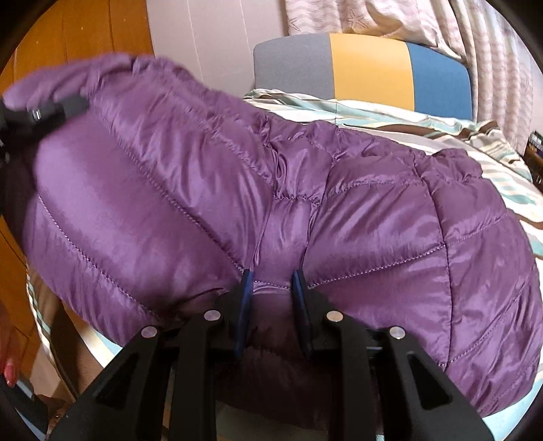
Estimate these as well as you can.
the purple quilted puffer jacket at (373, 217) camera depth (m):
0.120
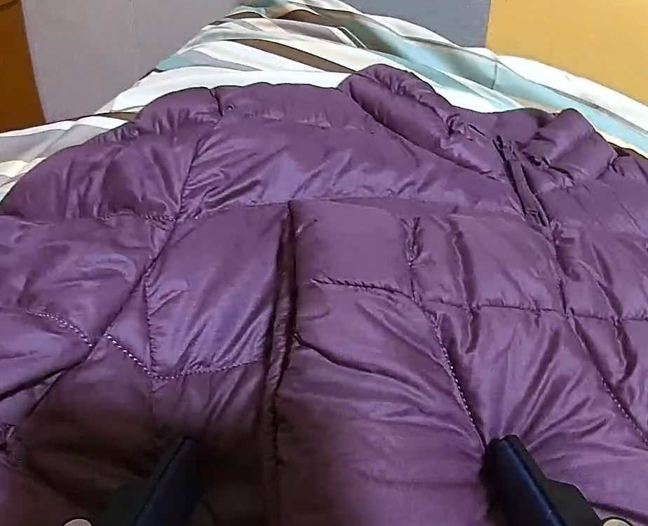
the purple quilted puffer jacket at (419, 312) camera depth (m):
0.126
